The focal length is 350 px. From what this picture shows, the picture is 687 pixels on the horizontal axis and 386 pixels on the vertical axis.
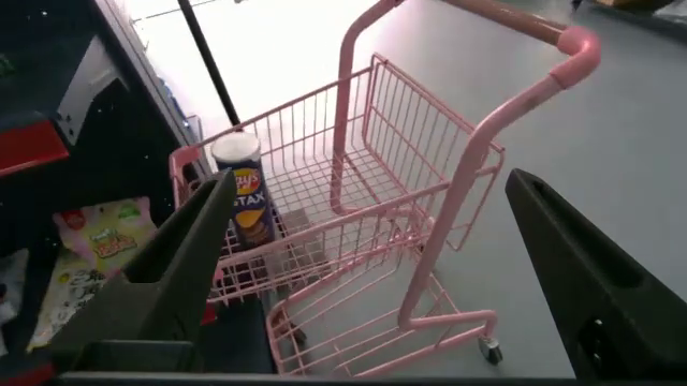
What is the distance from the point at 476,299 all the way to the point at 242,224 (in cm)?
89.0

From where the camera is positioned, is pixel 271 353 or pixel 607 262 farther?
pixel 271 353

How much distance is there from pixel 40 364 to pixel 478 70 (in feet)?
7.975

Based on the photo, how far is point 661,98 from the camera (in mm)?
1761

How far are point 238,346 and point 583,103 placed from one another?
6.427 feet

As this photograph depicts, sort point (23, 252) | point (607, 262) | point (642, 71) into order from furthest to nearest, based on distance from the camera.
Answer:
point (642, 71)
point (23, 252)
point (607, 262)

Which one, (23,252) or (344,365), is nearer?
(23,252)

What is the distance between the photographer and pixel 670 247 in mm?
1230

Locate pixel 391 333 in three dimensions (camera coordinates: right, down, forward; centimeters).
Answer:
(15.4, 42.4, 107.2)

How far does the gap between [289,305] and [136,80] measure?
0.765 m

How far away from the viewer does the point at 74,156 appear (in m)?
0.706

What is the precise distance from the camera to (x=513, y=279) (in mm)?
1183

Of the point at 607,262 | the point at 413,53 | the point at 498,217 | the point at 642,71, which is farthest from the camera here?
the point at 413,53

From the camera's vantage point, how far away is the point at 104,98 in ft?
2.143

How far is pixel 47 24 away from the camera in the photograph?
1.846 feet

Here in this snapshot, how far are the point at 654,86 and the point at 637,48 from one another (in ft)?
1.360

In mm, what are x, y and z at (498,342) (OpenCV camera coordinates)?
(472, 442, 1051)

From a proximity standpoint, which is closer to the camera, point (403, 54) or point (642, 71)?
point (642, 71)

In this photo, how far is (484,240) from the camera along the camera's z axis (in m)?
1.291

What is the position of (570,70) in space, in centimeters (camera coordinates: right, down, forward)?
(26.4, -14.4, 40.2)

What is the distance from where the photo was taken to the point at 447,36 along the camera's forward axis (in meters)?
2.614

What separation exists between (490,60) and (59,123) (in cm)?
246.1

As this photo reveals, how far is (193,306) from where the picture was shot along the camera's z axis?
0.294 ft
